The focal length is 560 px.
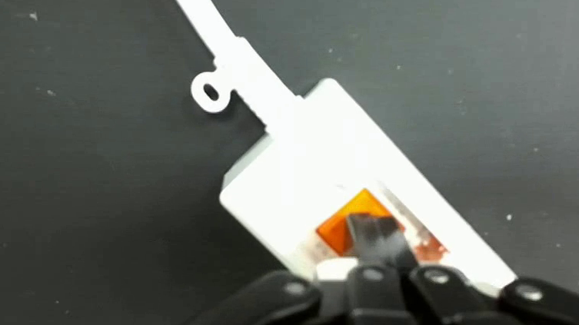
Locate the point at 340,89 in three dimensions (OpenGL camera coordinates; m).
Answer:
(0.017, 0.025, -0.197)

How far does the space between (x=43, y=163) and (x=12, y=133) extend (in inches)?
0.60

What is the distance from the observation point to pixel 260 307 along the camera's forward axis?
0.366 ft

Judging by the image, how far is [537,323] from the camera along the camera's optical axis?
0.374 ft

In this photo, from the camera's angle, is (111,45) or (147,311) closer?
(111,45)

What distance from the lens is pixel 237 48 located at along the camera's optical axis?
0.195m

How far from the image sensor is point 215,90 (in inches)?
7.90

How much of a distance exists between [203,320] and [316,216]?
0.083 metres

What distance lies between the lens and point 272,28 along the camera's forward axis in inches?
7.69

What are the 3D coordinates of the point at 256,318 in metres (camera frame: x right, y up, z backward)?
(-0.006, -0.030, -0.107)

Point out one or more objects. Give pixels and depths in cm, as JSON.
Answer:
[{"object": "orange switch", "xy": [338, 227], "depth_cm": 18.3}]

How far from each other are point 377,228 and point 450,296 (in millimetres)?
40

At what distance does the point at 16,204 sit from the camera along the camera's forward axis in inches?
8.33

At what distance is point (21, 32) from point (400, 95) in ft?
0.441

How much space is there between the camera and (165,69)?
0.653 ft

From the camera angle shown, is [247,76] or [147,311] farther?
[147,311]

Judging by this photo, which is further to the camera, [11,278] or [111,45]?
[11,278]

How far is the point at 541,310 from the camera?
11.5 centimetres
